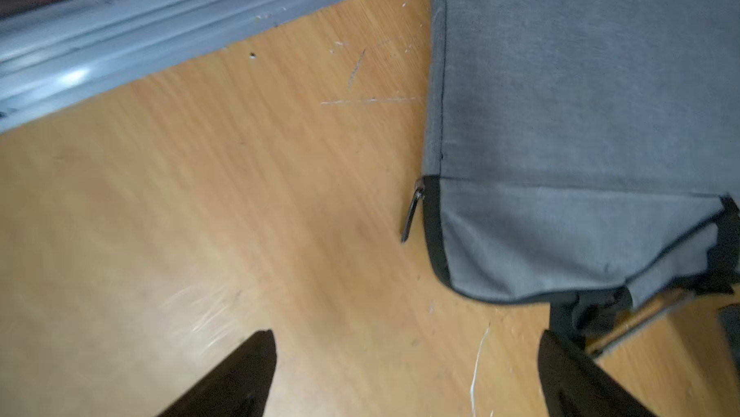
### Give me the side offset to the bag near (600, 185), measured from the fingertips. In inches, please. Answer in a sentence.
The side-to-side move that centers the gripper on the bag near (600, 185) is 5.7 in to the right.

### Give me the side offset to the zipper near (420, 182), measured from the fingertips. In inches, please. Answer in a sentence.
The side-to-side move that centers the gripper on the zipper near (420, 182) is 0.7 in to the right.

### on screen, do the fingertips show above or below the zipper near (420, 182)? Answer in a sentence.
The fingertips appear below the zipper near (420, 182) in the image.

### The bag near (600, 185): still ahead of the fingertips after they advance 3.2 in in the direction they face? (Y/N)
Y.

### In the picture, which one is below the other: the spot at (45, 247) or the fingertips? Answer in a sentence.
The fingertips appear below the spot at (45, 247) in the picture.

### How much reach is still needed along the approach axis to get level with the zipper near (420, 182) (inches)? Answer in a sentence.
Along where the gripper points, the separation between its tips and the zipper near (420, 182) is 3.8 in.

